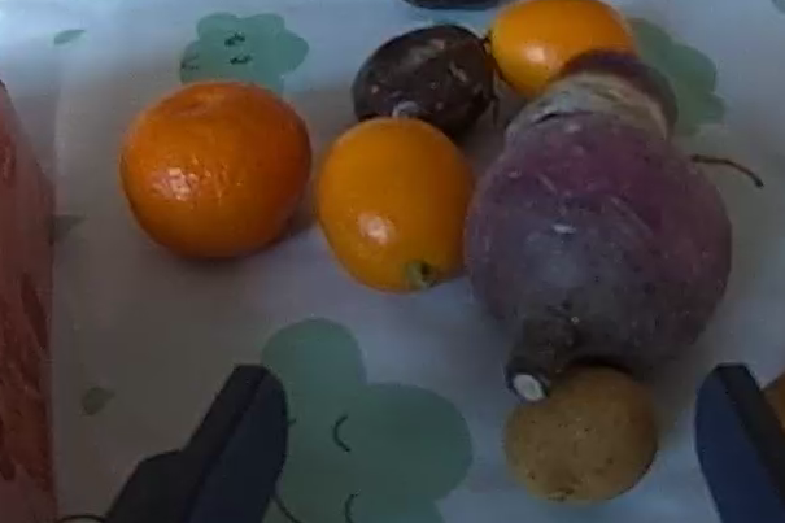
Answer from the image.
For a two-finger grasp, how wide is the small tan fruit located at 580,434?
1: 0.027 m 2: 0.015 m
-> 1
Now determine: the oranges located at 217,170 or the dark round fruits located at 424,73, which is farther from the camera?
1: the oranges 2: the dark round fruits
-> 2
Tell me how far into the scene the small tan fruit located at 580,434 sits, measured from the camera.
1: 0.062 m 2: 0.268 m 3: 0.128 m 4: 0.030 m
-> 3
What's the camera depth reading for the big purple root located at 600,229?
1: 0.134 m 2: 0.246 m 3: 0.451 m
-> 1
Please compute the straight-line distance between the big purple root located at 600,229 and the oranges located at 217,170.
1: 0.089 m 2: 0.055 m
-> 1
